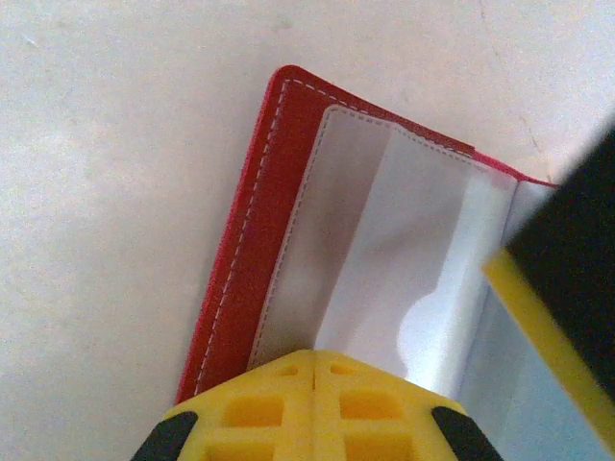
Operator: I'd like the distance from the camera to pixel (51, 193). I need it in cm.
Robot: 7.7
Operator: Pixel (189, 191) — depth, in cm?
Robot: 8.8
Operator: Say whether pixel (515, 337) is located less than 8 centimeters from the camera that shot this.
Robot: no
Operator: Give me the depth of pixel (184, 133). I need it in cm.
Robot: 8.8
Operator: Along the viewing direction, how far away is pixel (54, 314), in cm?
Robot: 7.7
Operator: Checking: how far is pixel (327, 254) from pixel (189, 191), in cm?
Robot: 3.7
